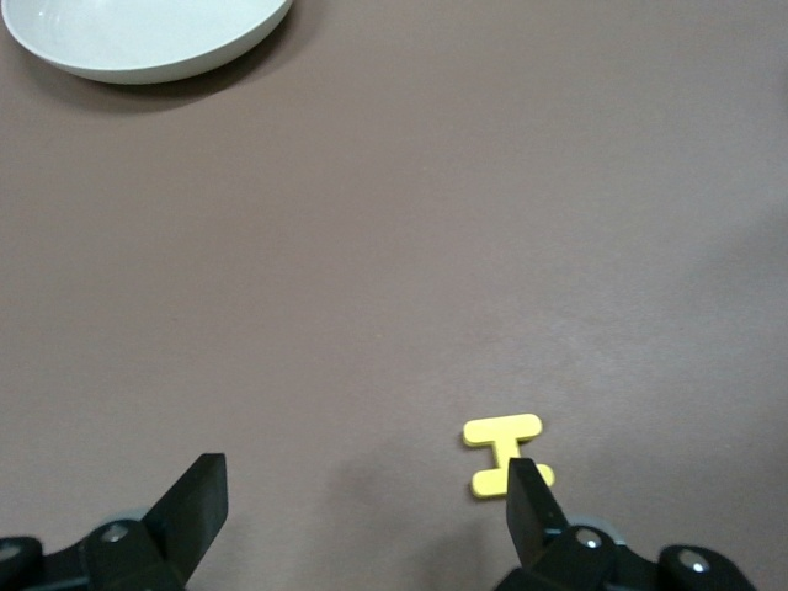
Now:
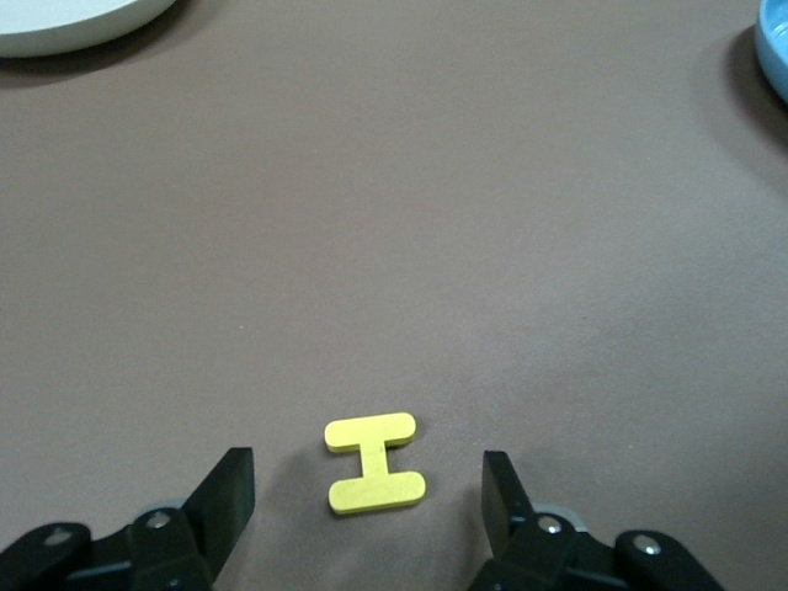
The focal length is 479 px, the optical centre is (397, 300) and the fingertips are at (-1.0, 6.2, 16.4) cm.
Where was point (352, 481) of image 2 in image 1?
[491, 472]
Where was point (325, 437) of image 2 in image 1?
[465, 434]
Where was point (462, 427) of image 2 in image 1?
[577, 426]
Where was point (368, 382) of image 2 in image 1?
[494, 385]
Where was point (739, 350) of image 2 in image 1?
out of view
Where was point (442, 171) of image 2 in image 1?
[543, 187]
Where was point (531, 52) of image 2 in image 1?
[621, 61]
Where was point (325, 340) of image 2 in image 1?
[452, 348]
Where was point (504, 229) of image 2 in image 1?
[603, 244]
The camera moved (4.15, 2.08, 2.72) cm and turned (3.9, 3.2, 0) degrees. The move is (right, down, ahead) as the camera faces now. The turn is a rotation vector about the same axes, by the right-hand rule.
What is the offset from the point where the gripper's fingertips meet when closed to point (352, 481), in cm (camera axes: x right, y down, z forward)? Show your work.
Match in image 1: (491, 472)
Lens distortion: small
Corrected for the turn = (491, 472) rotated by (-3.9, -3.2, 0) degrees = (466, 508)
Disparity in x = 466 - 352 = 114 px
Pixels from centre = 466 - 397 = 69 px
Depth = (focal length * move right - pixels from centre * move ahead) / disparity = (479 * 4.15 - 69 * 2.72) / 114 = (1987.85 - 187.68) / 114 = 1800.17 / 114 = 15.8 cm
Right of the camera = (x - centre x) * depth / focal length = (352 - 397) * 15.8 / 479 = -1.5 cm
Down from the camera = (y - centre y) * depth / focal length = (481 - 300) * 15.8 / 479 = 6.0 cm
Offset = (right, down, depth) - fingertips = (-1.5, 6.0, 15.8) - (-1.0, 6.2, 16.4) = (-0.5, -0.2, -0.6) cm
If I closed now, would that point be between the fingertips? yes
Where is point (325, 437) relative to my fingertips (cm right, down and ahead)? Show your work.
Match in image 1: (465, 434)
Lens distortion: small
Corrected for the turn = (465, 434) rotated by (-3.9, -3.2, 0) degrees = (439, 469)
Disparity in x = 439 - 325 = 114 px
Pixels from centre = 439 - 397 = 42 px
Depth = (focal length * move right - pixels from centre * move ahead) / disparity = (479 * 4.15 - 42 * 2.72) / 114 = (1987.85 - 114.24) / 114 = 1873.61 / 114 = 16.4 cm
Right of the camera = (x - centre x) * depth / focal length = (325 - 397) * 16.4 / 479 = -2.5 cm
Down from the camera = (y - centre y) * depth / focal length = (437 - 300) * 16.4 / 479 = 4.7 cm
Offset = (right, down, depth) - fingertips = (-2.5, 4.7, 16.4) - (-1.0, 6.2, 16.4) = (-1.5, -1.5, 0.0) cm
If I closed now, would that point be between the fingertips? maybe
